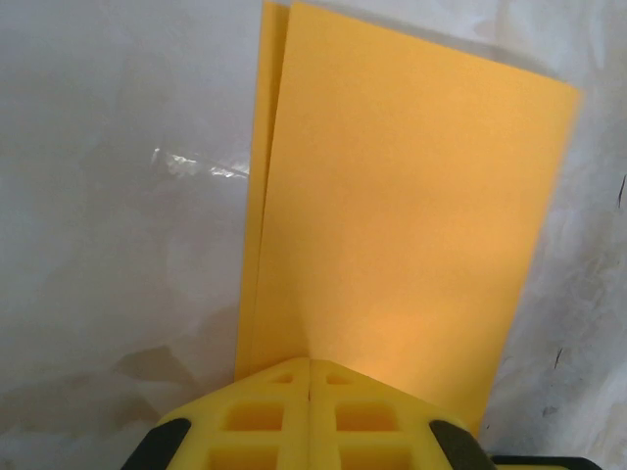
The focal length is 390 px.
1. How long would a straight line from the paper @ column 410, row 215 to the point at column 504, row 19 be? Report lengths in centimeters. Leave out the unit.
5.6
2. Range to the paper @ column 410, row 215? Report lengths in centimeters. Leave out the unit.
9.5
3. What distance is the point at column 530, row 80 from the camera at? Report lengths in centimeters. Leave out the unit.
10.5
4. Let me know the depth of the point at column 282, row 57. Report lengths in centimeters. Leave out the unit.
7.1
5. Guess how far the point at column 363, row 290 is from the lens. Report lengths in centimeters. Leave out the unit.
9.4
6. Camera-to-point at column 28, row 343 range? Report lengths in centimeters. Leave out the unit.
6.2
